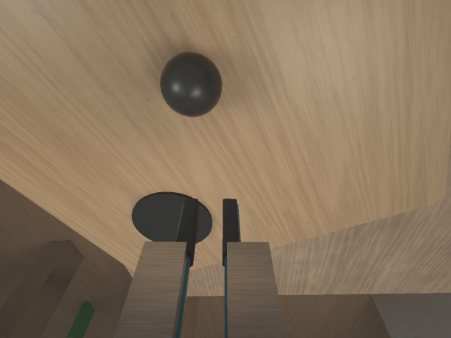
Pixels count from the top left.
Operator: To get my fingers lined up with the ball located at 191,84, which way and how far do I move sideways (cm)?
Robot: 1.2 left
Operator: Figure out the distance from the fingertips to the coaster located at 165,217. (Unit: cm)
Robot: 16.2
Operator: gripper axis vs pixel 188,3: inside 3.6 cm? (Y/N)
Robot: N
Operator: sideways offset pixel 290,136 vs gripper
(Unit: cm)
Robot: 6.8 right
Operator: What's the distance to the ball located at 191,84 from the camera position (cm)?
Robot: 14.0
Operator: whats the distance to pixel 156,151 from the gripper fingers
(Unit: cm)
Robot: 11.6
